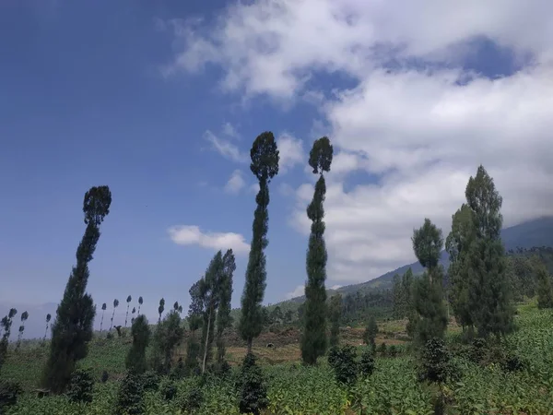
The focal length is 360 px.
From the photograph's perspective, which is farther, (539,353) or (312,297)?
(312,297)

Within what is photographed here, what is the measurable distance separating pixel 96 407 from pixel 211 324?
20.4m

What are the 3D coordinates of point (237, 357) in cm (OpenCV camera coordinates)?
(-542, 2071, 4975)

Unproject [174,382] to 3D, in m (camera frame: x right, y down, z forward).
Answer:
(-5.52, 9.47, 19.50)

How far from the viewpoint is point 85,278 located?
90.4 feet

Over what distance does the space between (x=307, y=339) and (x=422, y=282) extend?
8.94 m

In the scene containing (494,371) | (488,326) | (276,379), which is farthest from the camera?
(488,326)

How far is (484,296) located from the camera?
21.9 metres

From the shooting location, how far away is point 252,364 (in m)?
16.5

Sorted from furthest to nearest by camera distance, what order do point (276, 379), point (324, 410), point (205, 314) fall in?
point (205, 314), point (276, 379), point (324, 410)

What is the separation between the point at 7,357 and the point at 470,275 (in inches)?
2746

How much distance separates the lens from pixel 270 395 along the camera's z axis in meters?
12.5

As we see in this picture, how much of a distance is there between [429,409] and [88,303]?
988 inches

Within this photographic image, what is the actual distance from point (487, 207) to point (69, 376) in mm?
30089

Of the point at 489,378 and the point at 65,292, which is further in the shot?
the point at 65,292

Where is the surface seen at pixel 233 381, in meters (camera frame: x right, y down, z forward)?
(-2.04, 8.28, 17.14)

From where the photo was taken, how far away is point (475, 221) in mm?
24312

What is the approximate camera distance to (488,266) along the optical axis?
22500mm

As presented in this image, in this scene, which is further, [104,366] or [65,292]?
[104,366]

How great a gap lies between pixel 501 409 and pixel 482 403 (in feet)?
3.34

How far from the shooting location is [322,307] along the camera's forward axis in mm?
23453

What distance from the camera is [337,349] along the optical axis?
15992 millimetres

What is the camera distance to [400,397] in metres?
10.0
